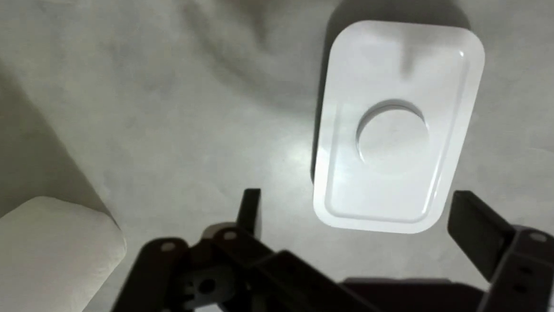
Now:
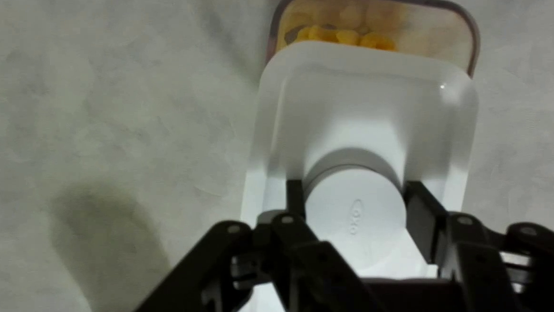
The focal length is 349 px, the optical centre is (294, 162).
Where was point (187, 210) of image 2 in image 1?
[42, 34]
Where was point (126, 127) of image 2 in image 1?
out of view
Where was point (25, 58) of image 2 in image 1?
out of view
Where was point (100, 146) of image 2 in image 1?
out of view
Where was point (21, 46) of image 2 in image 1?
out of view
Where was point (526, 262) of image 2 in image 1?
on the gripper
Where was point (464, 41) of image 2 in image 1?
out of view
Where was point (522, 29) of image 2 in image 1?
out of view
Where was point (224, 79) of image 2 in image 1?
out of view
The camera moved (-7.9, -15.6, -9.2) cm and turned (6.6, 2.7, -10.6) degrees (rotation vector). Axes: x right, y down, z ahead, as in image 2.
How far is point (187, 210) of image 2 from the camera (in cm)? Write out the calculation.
In image 1: (42, 34)
Lens distortion: small
Without the rotation = (42, 34) rotated by (-6.6, -2.7, 10.6) degrees = (52, 30)
Disparity in y = 30 − 210 = -180 px
Pixels from centre = 30 − 162 = -132 px
Depth = (focal length × move down − pixels from centre × move ahead) / disparity = (349 × (-15.6) − (-132) × (-9.2)) / (-180) = (-5444.4 − 1214.4) / (-180) = -6658.8 / (-180) = 37.0 cm
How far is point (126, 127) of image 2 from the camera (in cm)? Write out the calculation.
In image 1: out of view, so can't triangulate
Estimated depth ≈ 34.9 cm
